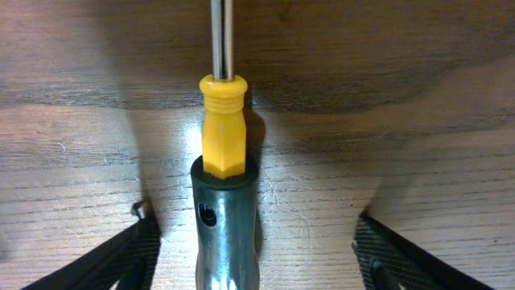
From the end effector fingertips to the screwdriver at (224, 169) it is 42 mm.
